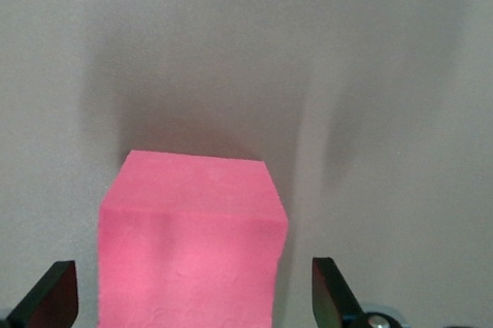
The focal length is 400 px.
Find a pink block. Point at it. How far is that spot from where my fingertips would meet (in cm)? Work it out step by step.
Where the fingertips would meet: pixel (194, 265), depth: about 16.4 cm
Pink block: pixel (194, 226), depth: about 11.6 cm
Ahead = object depth - fingertip depth = 11.6 - 16.4 = -4.8 cm
Right of the fingertips: about 0.3 cm
Down from the fingertips: about -2.9 cm
Total distance = sqrt(ahead^2 + right^2 + down^2) = sqrt((-4.8)^2 + 0.3^2 + (-2.9)^2) = 5.6 cm
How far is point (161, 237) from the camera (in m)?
0.12
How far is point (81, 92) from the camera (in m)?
0.17
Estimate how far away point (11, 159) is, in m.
0.18
